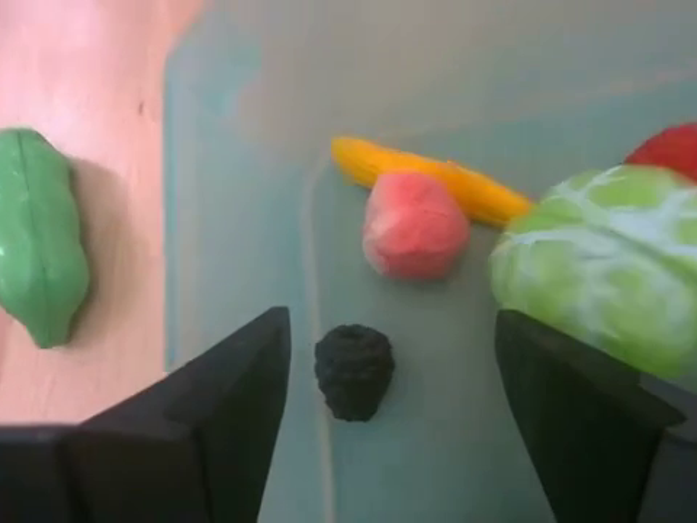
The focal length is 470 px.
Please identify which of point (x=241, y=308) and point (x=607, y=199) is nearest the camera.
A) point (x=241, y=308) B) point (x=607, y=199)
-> B
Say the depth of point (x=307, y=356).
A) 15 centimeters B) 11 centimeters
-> A
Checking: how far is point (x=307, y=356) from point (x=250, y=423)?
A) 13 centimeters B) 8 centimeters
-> B
